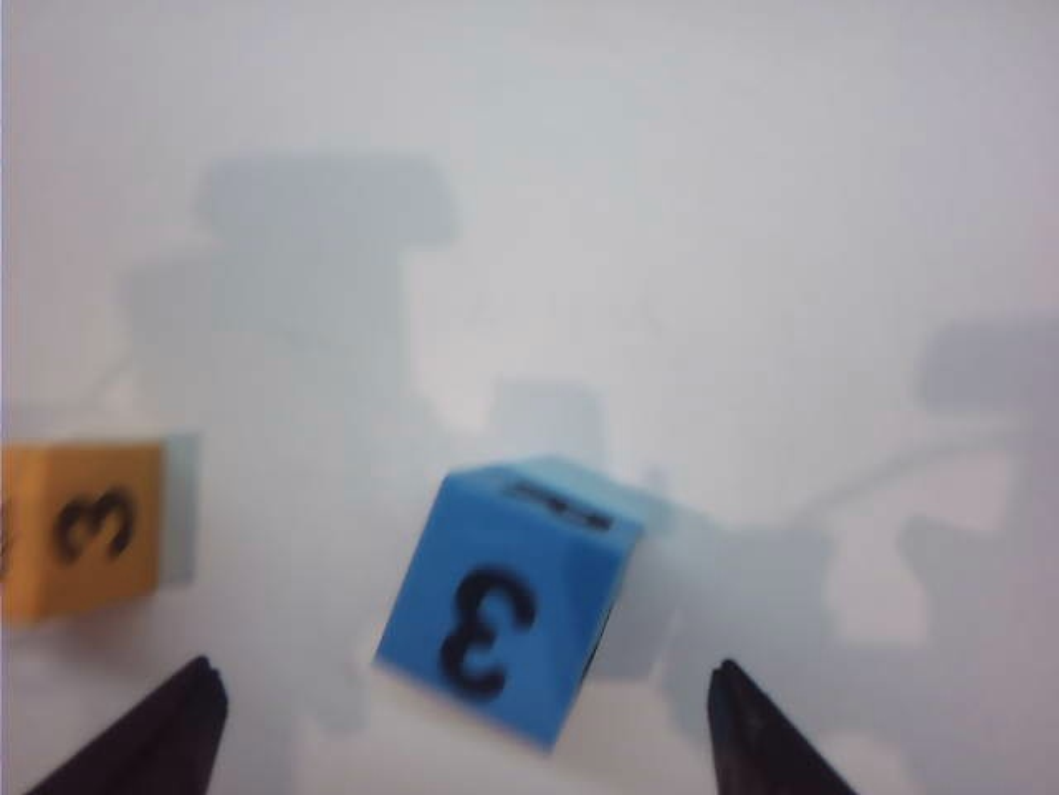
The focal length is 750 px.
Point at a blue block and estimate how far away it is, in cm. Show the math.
Location: (517, 570)
Opposite edges: (412, 560), (599, 636)
Size in pixels = √((599 − 412)² + (636 − 560)²) = 202 px
Actual size ≈ 5.1 cm
Distance = focal length × actual size ÷ size in pixels = 750 × 5.1 ÷ 202 = 18.9 cm
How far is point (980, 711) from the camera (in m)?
0.207
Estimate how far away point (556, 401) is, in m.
0.241
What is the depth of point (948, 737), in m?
0.208
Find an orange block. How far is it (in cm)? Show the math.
Location: (83, 504)
Opposite edges: (81, 444), (81, 611)
Size in pixels = 611 − 444 = 167 px
Actual size ≈ 5.3 cm
Distance = focal length × actual size ÷ size in pixels = 750 × 5.3 ÷ 167 = 23.8 cm
